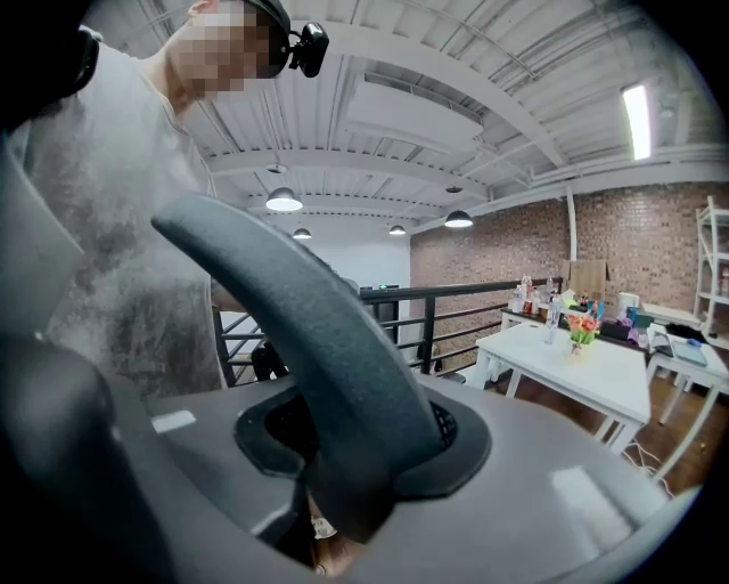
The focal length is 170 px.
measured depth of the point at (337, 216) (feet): 19
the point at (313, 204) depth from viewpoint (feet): 14
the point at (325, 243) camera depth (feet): 19
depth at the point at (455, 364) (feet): 15
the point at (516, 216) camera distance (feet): 9
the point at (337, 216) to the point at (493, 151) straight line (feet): 16
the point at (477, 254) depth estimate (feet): 13
